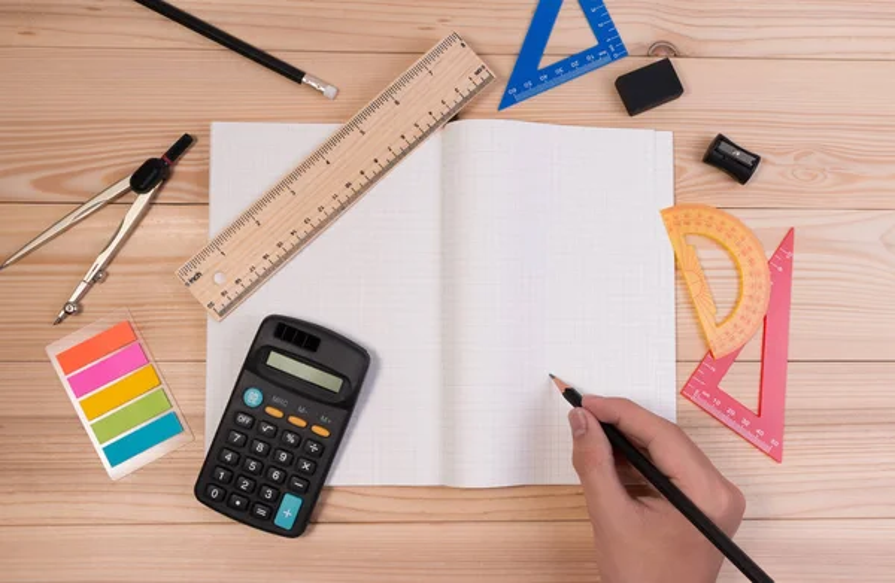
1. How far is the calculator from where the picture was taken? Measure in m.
~0.577m.
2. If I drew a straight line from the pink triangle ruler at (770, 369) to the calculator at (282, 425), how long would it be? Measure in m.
~0.255m.
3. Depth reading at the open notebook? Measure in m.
~0.586m.
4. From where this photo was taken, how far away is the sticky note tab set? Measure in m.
~0.584m.
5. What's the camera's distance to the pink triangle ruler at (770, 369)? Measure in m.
~0.602m.
